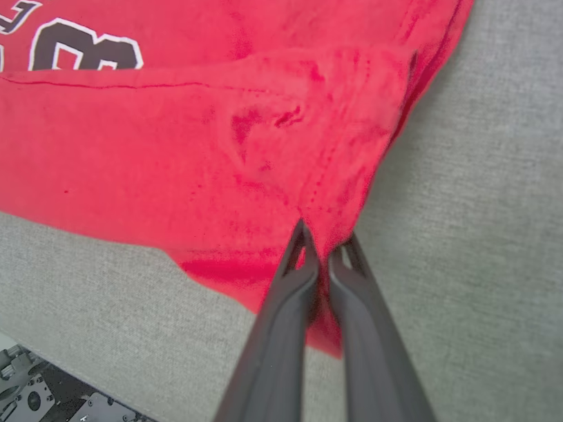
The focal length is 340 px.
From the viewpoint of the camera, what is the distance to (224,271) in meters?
0.158

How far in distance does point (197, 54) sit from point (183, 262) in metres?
0.102

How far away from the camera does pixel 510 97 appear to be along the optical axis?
119mm

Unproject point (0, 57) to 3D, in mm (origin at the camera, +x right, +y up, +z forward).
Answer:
(-174, 95, 218)

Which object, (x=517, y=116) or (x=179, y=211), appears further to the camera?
(x=179, y=211)

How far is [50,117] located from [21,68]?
0.050 metres

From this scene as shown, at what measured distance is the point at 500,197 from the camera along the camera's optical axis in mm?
119

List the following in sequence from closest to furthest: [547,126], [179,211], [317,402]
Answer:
[547,126]
[317,402]
[179,211]

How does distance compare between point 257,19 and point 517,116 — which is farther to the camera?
point 257,19

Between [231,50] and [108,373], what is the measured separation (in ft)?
0.595

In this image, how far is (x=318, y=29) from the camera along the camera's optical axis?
0.490 feet

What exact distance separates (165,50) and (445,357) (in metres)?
0.193

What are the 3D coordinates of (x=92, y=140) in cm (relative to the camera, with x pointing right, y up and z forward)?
(-9.7, 3.6, 18.2)

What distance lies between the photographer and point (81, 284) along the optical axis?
0.640 ft

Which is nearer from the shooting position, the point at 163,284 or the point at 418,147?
the point at 418,147

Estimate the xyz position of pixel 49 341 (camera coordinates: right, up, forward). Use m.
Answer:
(-0.137, -0.078, 0.211)

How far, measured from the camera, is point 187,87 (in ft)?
0.527

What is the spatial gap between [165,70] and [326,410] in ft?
0.571

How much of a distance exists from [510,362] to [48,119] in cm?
24.7

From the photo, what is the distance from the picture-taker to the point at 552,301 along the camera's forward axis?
11.1 cm

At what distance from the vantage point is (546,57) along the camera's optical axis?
11.5 centimetres

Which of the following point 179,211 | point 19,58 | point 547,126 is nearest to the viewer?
point 547,126

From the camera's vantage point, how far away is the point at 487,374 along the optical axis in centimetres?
11.9
